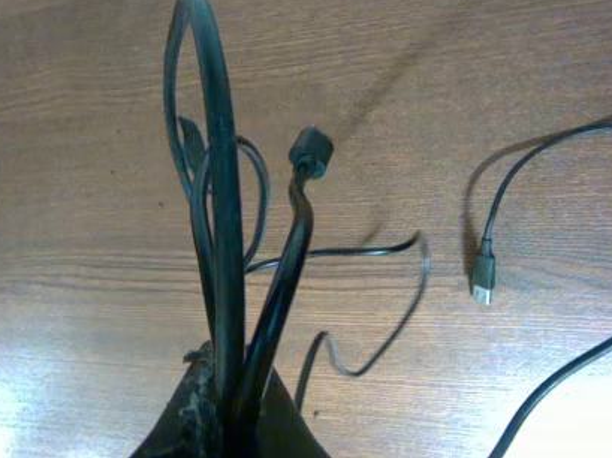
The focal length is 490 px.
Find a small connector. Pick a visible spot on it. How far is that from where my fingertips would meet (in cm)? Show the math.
Where the fingertips would meet: at (237, 367), depth ≈ 9.5 cm
Small connector: at (484, 273), depth ≈ 35.1 cm
Ahead = object depth − fingertip depth = 35.1 − 9.5 = 25.6 cm
Right of the fingertips ≈ 17.9 cm
Down from the fingertips ≈ 2.6 cm
Total distance = √(ahead² + right² + down²) = √(25.6² + 17.9² + 2.6²) = 31.3 cm
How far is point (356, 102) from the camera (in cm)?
37.9
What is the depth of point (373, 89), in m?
0.376
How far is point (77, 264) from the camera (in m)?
0.453
